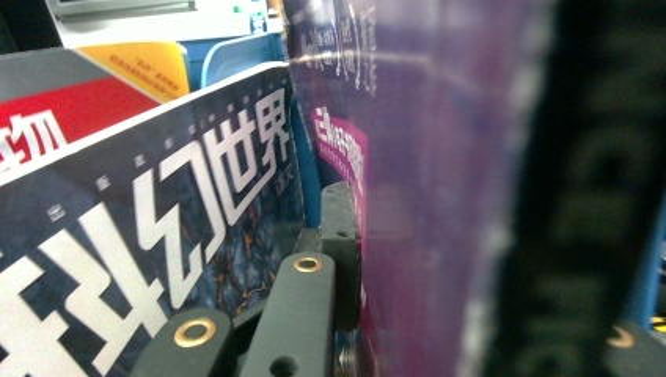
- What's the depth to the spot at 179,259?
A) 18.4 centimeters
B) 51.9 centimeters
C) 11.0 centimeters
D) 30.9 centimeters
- C
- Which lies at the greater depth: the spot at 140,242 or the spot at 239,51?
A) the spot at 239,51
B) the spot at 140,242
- A
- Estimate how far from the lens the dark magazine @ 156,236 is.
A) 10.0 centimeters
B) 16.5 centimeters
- A
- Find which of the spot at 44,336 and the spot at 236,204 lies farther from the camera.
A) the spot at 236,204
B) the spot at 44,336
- A
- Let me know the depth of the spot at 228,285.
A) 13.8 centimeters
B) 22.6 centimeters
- A
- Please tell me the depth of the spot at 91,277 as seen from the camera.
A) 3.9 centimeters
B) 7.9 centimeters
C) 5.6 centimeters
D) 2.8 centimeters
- B
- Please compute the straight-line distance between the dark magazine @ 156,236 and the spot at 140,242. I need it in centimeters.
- 0.7 centimeters
